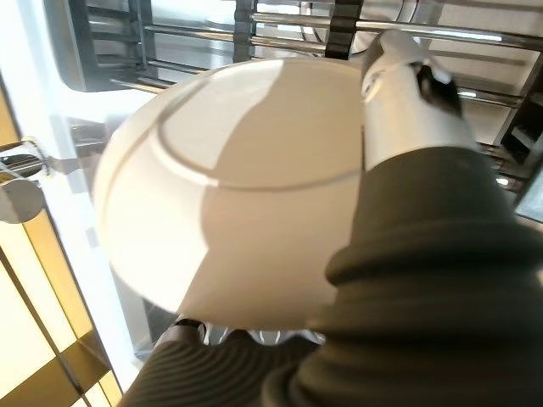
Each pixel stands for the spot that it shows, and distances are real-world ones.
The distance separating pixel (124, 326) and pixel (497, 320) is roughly 0.569 metres.
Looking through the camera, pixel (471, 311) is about 0.043 metres away.
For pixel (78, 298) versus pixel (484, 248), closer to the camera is pixel (484, 248).
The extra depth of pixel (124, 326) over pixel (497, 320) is 0.438 metres.
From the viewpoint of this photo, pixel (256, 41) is 0.244 metres away.
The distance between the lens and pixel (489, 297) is 0.044 metres.
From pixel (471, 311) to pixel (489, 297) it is 0.004 metres.
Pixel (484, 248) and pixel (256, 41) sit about 0.261 metres from each other.
